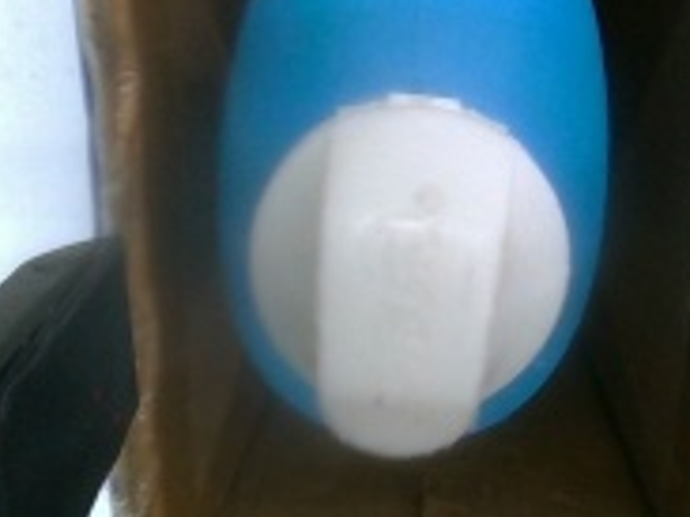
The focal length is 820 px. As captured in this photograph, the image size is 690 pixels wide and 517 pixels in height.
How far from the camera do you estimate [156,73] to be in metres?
0.13

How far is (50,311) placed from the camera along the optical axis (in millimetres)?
82

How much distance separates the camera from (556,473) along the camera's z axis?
17.0 cm

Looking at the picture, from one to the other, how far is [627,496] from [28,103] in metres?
0.24

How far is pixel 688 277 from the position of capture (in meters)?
0.14

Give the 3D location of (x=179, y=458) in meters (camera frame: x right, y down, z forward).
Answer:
(-0.029, 0.035, 0.143)

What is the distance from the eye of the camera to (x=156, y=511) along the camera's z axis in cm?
13.4

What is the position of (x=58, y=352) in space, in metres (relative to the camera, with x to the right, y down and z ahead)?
(-0.028, 0.009, 0.079)

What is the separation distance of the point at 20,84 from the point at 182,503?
0.20 meters

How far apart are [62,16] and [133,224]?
0.20 m

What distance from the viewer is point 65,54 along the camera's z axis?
0.29 metres

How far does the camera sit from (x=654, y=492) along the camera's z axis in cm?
15.9

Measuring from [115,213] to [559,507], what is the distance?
0.10 meters

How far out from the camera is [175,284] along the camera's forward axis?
14.0cm
